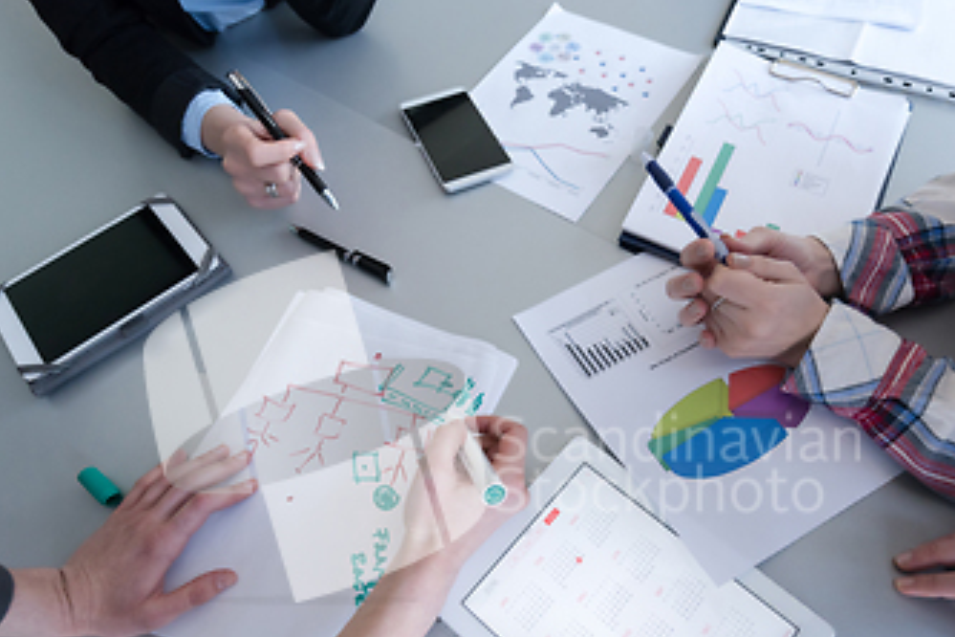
What's the physical length of the white smartphone at column 101, row 288? Answer: about 16.8 cm
How wide must the gripper open to fit around the pen held in hand at column 276, row 133? Answer: about 1.1 cm
how wide the white smartphone at column 101, row 288 is? Answer: about 8.3 cm
Grasp planning: width of the blue pen at column 683, row 205? Answer: about 0.9 cm
